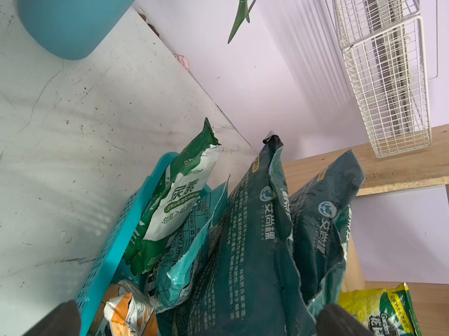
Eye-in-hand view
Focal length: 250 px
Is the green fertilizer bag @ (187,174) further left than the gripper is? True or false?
True
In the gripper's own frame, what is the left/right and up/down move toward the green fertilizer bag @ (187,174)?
Left by 1.5 centimeters and down by 2.0 centimeters
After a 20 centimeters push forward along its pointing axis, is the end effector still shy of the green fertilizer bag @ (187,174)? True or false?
False
